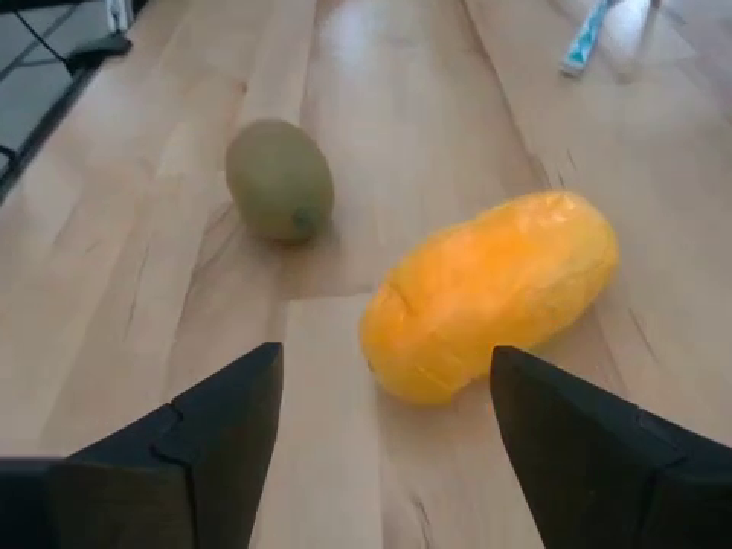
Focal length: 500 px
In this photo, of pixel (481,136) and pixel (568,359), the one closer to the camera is pixel (568,359).
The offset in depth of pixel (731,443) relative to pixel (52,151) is -184 millimeters.
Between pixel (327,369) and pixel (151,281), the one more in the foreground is pixel (327,369).
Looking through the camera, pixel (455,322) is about 157 millimeters away.
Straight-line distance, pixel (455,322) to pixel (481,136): 179 millimeters.
